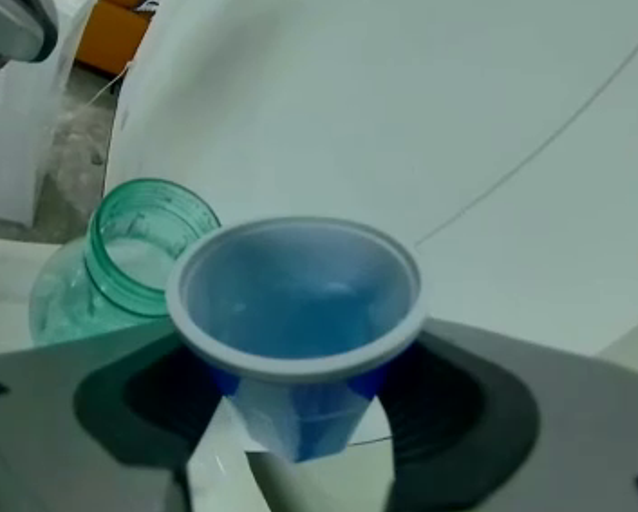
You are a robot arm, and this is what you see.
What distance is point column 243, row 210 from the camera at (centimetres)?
Somewhere near 26.6 cm.

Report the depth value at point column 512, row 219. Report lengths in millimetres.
124 mm from the camera.

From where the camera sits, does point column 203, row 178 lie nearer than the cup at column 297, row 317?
nope

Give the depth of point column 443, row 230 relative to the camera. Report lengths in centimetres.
Depth: 14.7 cm.

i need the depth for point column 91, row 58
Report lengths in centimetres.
94.0 cm, roughly.

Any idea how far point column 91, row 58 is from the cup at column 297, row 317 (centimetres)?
roughly 183.5 cm

